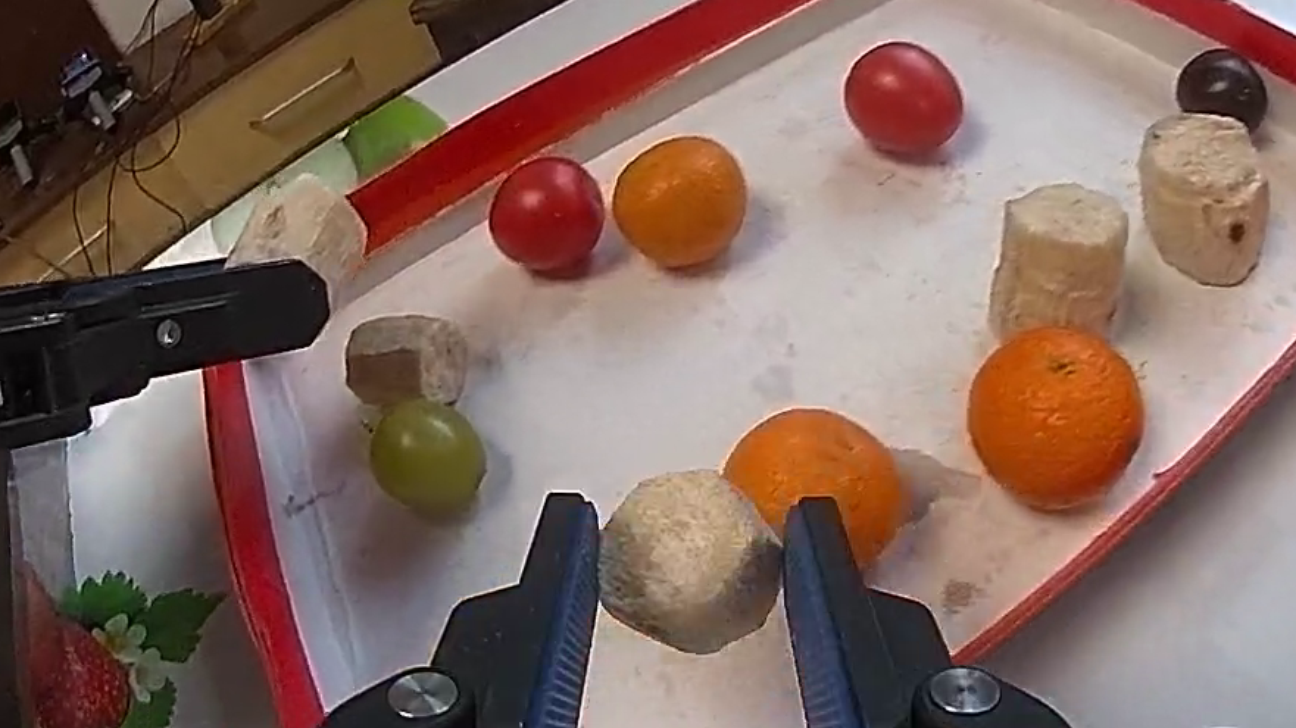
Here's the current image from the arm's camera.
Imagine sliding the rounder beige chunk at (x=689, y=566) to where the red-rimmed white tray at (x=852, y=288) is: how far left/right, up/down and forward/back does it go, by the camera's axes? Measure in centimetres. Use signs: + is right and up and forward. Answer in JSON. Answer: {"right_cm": 4.2, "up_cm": 3.7, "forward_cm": 10.9}
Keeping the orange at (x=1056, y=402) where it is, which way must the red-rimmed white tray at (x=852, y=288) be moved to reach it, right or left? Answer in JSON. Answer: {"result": "right"}
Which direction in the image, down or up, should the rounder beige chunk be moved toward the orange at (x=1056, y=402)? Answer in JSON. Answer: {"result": "up"}
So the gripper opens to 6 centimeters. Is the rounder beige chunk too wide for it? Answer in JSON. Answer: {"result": false}
